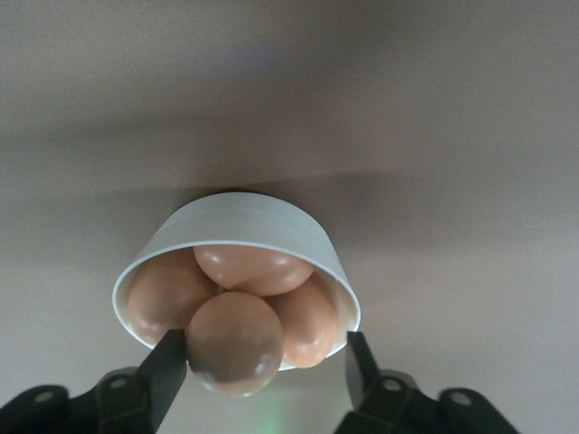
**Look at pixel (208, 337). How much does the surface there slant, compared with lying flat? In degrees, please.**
69 degrees

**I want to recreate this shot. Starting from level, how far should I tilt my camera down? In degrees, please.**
47 degrees

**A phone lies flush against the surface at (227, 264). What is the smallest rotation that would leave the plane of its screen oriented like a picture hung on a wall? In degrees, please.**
77 degrees

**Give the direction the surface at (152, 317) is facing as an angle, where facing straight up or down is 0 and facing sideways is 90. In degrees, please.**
36 degrees

